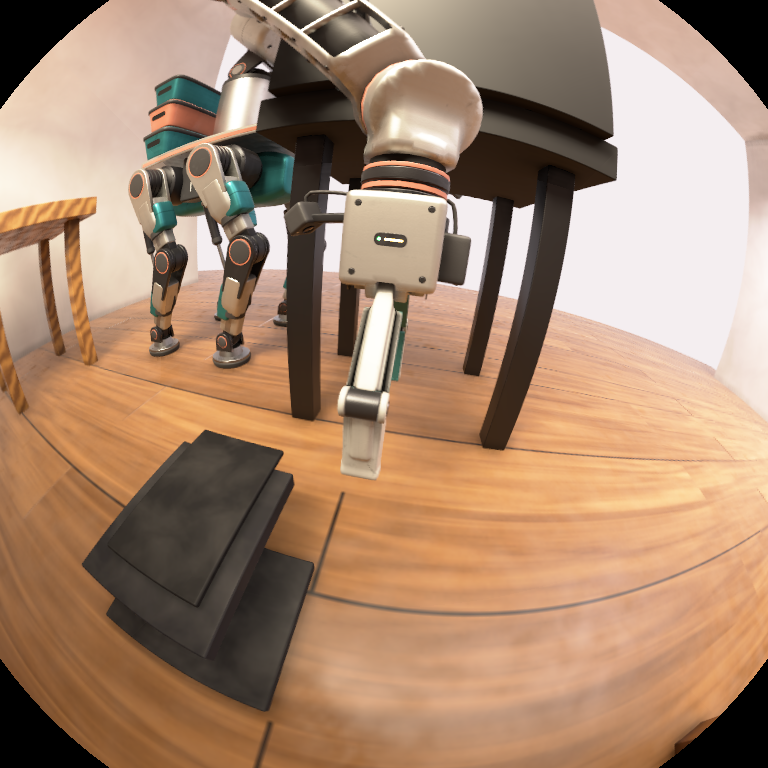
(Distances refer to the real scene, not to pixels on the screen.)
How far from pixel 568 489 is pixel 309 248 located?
511 mm

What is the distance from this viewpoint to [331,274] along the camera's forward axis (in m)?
2.11

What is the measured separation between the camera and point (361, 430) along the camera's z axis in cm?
15.7

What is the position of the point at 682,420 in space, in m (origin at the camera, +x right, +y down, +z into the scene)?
(1.025, 0.125, 0.583)

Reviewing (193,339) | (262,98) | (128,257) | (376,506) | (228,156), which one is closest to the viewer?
(376,506)

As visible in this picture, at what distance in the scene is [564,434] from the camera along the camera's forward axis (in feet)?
1.60

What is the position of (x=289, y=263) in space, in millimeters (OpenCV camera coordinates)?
(-126, -160, 342)

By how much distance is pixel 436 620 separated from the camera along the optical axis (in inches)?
7.84

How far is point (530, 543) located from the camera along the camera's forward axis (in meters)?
0.28

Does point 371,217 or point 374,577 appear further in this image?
point 374,577

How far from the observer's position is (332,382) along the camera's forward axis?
0.58 meters

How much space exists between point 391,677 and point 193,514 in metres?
0.21

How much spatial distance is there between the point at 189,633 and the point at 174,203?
85.1 cm

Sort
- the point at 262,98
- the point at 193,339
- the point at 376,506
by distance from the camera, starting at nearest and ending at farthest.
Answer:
the point at 376,506, the point at 262,98, the point at 193,339

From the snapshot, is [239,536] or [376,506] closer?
[239,536]

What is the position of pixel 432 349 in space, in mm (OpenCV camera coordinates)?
(141, -100, 813)

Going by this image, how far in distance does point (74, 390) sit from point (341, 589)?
0.78 m

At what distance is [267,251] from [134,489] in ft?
1.59

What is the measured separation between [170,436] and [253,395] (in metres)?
0.18

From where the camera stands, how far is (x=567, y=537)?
10.99 inches

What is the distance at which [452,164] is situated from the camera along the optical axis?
14.9 centimetres

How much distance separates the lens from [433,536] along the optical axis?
289 millimetres
